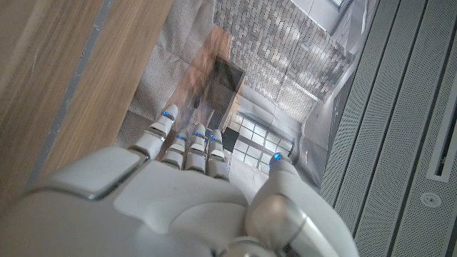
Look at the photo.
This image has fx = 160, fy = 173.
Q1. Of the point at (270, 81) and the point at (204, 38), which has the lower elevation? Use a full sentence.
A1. Of the point at (270, 81) and the point at (204, 38), the point at (204, 38) is lower.

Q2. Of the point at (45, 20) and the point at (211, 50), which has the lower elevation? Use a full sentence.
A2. Of the point at (45, 20) and the point at (211, 50), the point at (45, 20) is lower.

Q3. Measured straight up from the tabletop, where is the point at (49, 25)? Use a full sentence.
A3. The point at (49, 25) is 0.0cm above the tabletop.

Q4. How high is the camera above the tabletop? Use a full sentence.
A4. The camera is 17.7cm above the tabletop.

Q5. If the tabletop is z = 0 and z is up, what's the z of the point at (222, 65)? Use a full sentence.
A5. The point at (222, 65) is 21.7cm above the tabletop.

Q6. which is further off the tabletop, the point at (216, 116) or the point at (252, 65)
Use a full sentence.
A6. The one that's higher is the point at (252, 65).

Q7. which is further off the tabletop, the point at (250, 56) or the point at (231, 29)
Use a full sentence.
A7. Of the point at (250, 56) and the point at (231, 29), the point at (250, 56) is higher.

